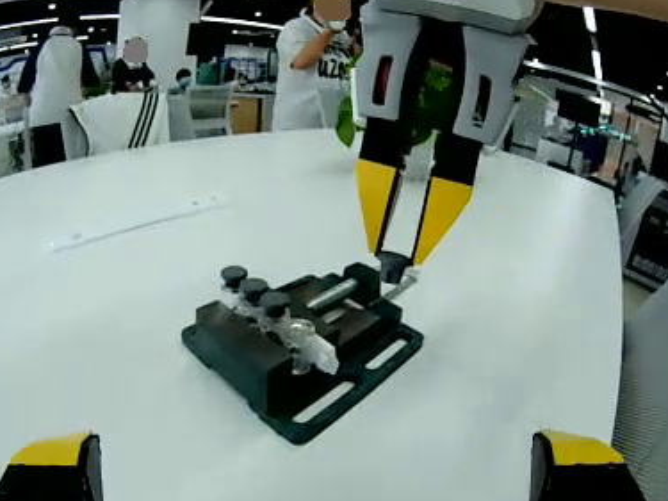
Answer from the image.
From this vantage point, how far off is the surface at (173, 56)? 425.6 centimetres
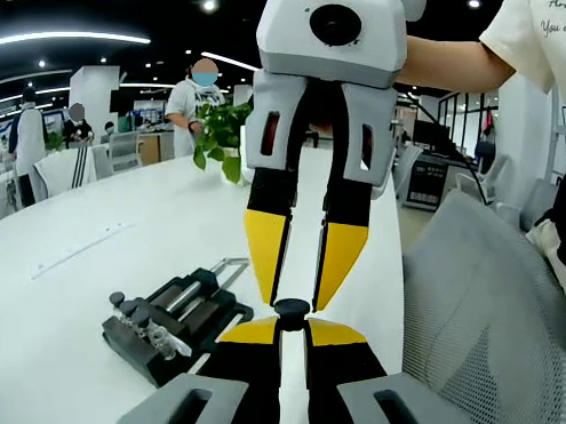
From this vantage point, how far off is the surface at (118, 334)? 17.8 centimetres
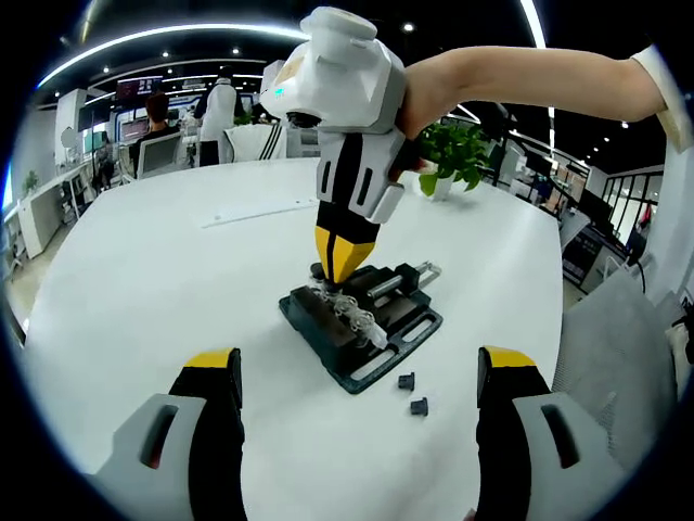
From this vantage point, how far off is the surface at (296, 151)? 109.4 centimetres
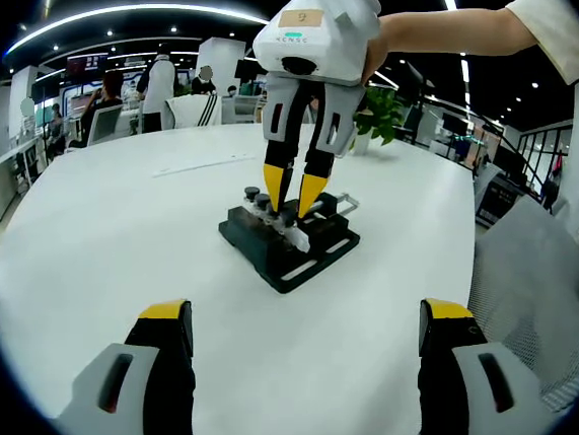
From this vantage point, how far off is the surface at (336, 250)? 26.9 centimetres
